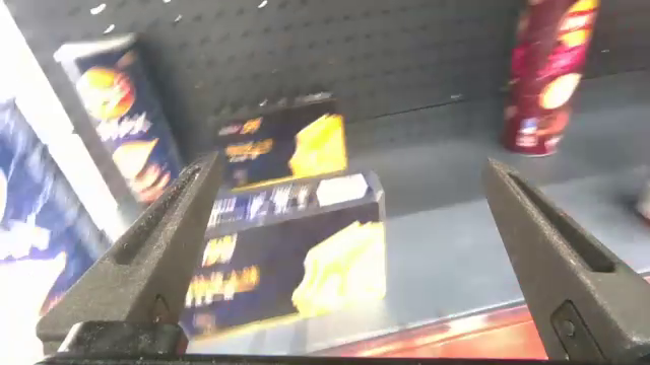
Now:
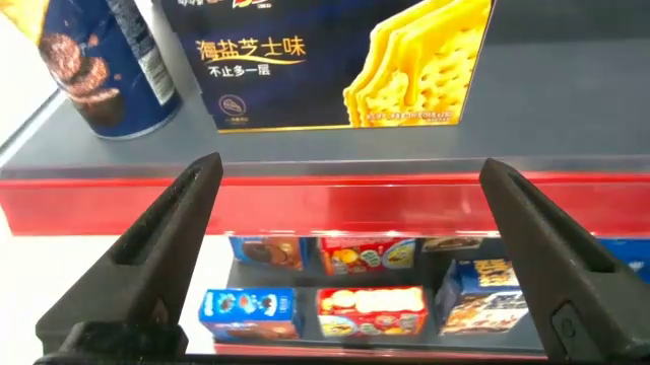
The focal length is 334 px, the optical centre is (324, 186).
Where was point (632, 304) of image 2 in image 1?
on the gripper
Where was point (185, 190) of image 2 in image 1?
on the gripper
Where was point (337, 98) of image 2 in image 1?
[288, 300]
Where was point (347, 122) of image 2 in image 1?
[297, 313]
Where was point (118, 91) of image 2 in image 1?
hidden
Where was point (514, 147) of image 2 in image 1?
[427, 310]
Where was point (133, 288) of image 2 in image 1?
on the gripper
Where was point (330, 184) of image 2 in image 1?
out of view
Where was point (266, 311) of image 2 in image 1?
out of view
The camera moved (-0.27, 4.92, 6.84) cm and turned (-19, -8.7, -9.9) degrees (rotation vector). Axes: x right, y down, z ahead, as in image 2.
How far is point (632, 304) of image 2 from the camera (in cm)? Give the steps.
Match in image 1: it moves with the camera, so can't triangulate
Estimated depth ≈ 6.9 cm
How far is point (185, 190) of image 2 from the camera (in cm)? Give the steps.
Match in image 1: it moves with the camera, so can't triangulate
Estimated depth ≈ 10.3 cm
